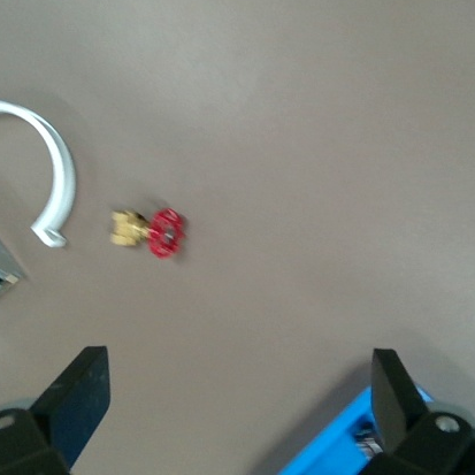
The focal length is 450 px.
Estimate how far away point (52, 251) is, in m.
0.505
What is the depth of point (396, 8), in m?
0.459
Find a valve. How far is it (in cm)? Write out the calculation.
Location: (163, 234)
Edges: (112, 236), (183, 232)
Span in the image = √((183 − 112)² + (236 − 232)²) = 71 px
Physical span ≈ 7.6 cm
Depth = focal length × physical span ÷ span in the image = 450 × 7.6 ÷ 71 = 48.2 cm
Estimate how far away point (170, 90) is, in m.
0.483
